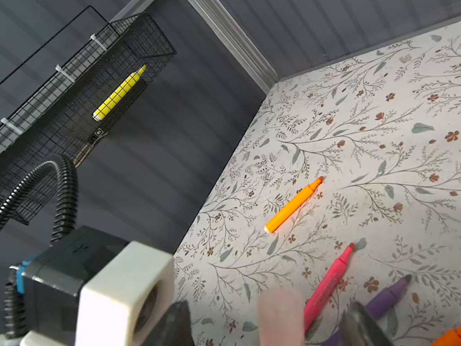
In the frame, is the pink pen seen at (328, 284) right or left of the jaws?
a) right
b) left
a)
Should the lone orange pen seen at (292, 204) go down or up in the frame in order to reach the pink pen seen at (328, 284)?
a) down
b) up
a)
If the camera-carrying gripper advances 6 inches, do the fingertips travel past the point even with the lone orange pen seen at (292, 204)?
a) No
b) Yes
a)
